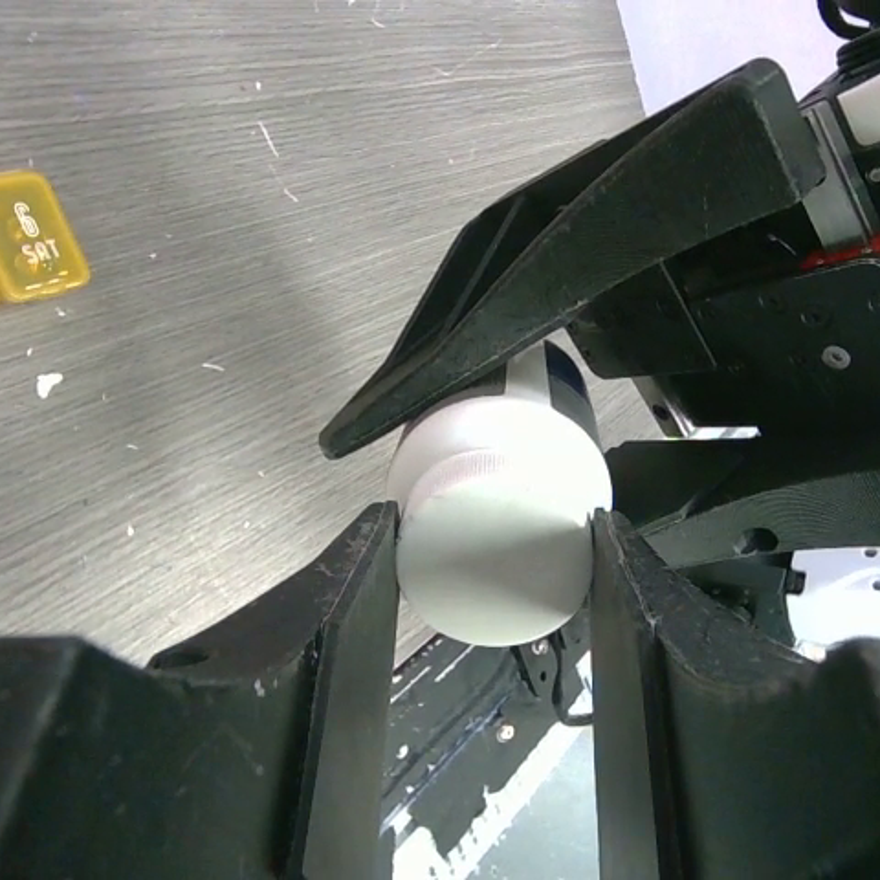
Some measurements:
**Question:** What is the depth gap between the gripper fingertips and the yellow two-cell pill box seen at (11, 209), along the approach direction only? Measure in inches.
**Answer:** Roughly 5.0 inches.

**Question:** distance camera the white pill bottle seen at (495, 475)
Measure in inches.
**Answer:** Roughly 5.2 inches.

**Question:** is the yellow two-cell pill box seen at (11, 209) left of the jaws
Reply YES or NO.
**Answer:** YES.

